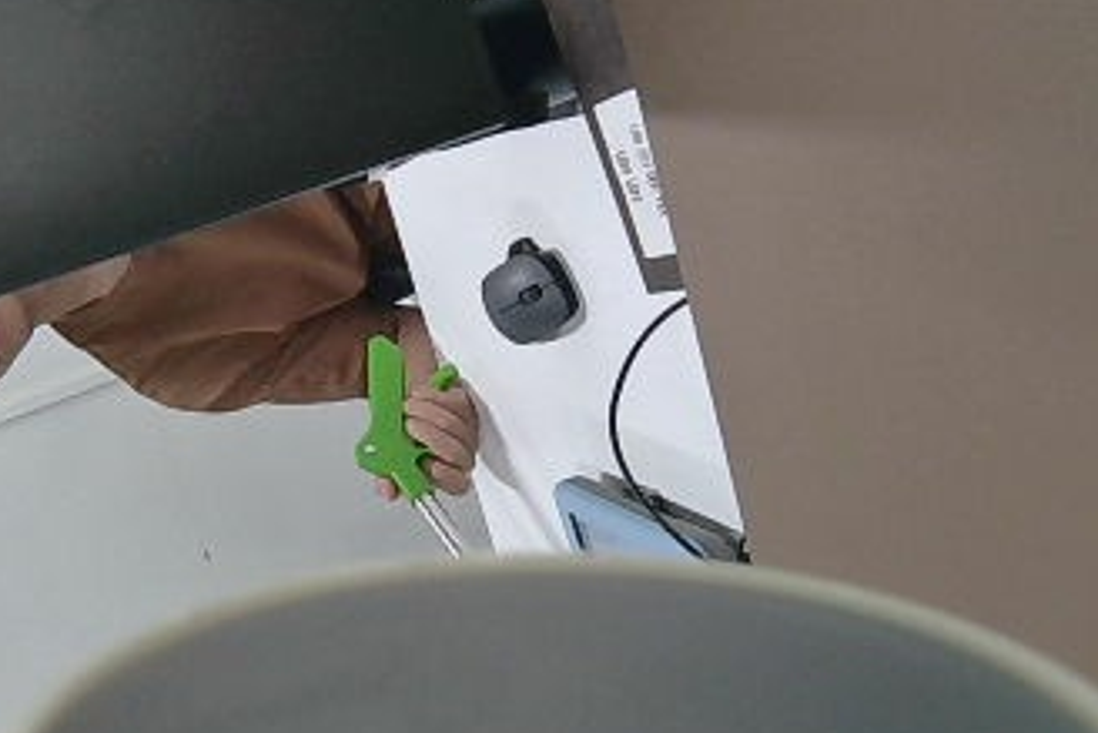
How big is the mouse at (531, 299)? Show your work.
Real size ≈ 6.2 cm
Edges: (507, 258), (553, 335)
Apparent size = √((553 − 507)² + (335 − 258)²) = 90 px
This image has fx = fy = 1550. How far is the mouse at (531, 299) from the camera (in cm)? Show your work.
Depth = focal length × real size ÷ apparent size = 1550 × 6.2 ÷ 90 = 106.8 cm
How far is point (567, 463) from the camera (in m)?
1.187
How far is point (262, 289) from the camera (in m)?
1.556
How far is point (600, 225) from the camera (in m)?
0.975
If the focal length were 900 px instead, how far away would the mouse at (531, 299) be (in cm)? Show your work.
Depth = focal length × real size ÷ apparent size = 900 × 6.2 ÷ 90 = 62.0 cm
